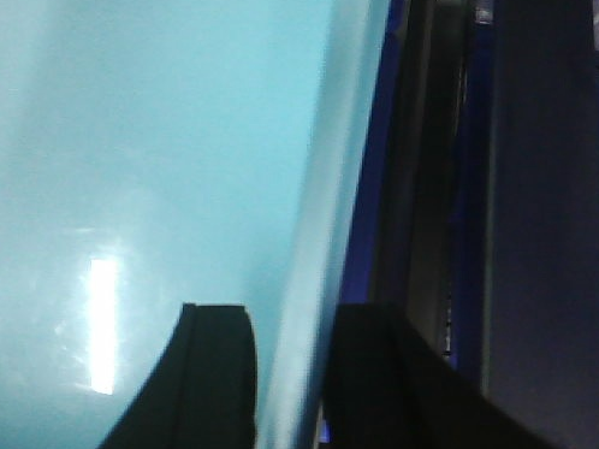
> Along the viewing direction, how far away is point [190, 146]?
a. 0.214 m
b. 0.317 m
a
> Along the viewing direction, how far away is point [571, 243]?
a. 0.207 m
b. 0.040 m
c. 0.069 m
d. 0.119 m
a
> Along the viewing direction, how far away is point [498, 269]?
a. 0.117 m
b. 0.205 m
b
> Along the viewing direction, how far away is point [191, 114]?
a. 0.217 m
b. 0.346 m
a
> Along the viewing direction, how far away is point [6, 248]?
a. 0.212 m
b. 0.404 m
a
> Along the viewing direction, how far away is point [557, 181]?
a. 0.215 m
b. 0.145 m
a
